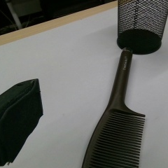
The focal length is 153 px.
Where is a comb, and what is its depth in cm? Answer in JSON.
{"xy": [116, 133], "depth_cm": 15.9}
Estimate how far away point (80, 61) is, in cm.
25.9
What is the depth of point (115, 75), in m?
0.231
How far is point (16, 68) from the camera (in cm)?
25.3
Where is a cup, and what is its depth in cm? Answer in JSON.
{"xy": [143, 21], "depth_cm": 22.7}
